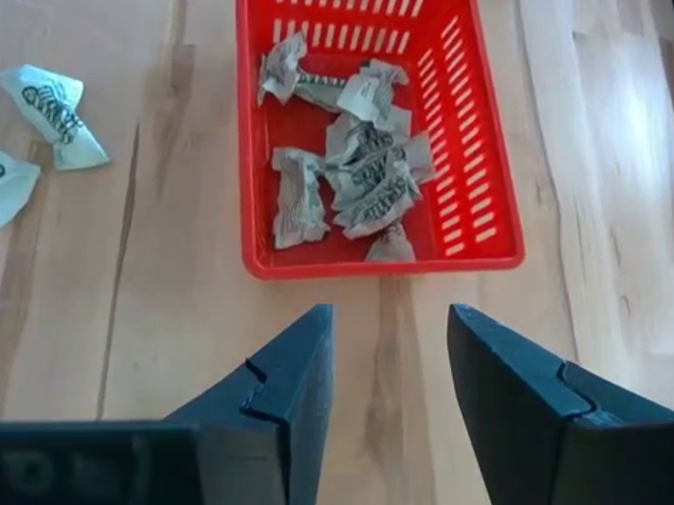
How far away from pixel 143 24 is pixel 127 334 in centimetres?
15.9

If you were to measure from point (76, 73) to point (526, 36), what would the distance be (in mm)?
266

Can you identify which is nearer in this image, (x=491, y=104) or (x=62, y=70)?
(x=491, y=104)

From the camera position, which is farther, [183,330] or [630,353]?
[630,353]

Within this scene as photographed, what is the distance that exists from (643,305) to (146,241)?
0.269 meters

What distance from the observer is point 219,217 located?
22.5 centimetres

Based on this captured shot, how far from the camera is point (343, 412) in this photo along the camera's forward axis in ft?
0.695

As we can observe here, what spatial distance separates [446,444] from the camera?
0.217m

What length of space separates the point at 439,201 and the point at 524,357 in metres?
0.173

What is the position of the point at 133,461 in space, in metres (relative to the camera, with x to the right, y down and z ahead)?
(-0.015, 0.016, 0.036)

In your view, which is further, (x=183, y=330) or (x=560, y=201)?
(x=560, y=201)

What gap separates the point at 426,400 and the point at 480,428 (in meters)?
0.142

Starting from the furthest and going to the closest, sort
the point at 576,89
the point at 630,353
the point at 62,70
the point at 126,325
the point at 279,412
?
the point at 576,89
the point at 630,353
the point at 62,70
the point at 126,325
the point at 279,412

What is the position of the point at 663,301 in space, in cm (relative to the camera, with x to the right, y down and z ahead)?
(19.1, 2.9, 26.3)

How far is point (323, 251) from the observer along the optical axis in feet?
0.743

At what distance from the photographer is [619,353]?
0.814 feet

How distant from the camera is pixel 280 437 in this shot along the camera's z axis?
61mm

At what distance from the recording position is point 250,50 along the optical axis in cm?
19.8

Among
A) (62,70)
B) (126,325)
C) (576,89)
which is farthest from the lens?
(576,89)

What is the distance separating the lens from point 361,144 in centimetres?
23.3

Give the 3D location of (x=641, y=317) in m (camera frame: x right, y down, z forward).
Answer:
(0.174, 0.037, 0.257)

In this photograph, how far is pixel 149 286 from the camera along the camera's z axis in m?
0.210

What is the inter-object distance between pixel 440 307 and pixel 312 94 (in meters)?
0.127
